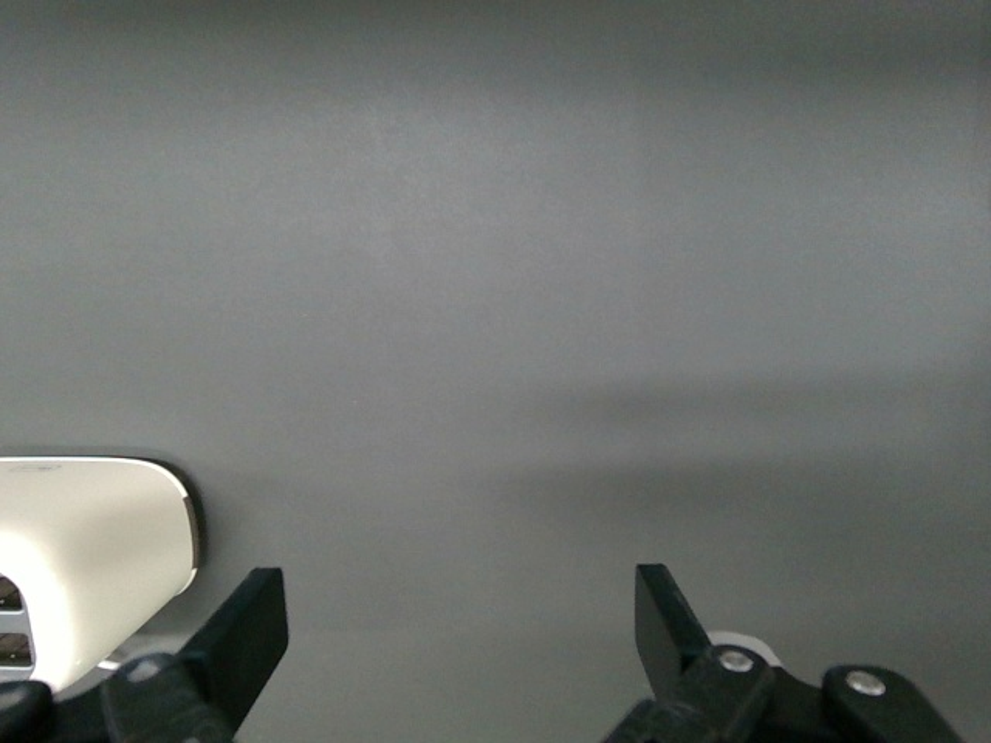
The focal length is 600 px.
Prompt: Is the white appliance at (78, 575) still farther away than 10 centimeters along the line the tool tip is pointing?
Response: Yes

Prompt: Right or left: which way to slide the gripper toward the white appliance at (78, 575)? Reply in plain English.
Response: The answer is left.

